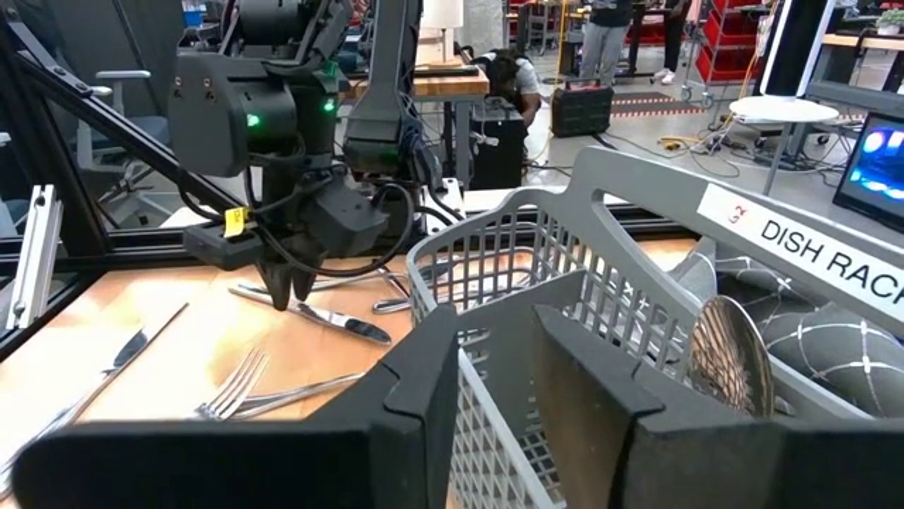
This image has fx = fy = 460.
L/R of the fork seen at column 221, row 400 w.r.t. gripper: left
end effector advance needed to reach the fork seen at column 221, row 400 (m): 0.197
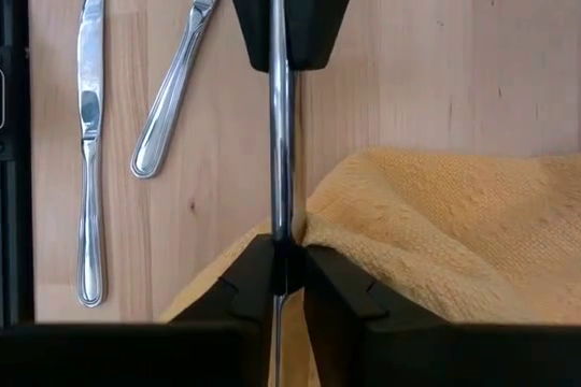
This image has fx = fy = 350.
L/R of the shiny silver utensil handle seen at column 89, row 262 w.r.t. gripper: left
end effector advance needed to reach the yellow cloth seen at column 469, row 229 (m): 0.059
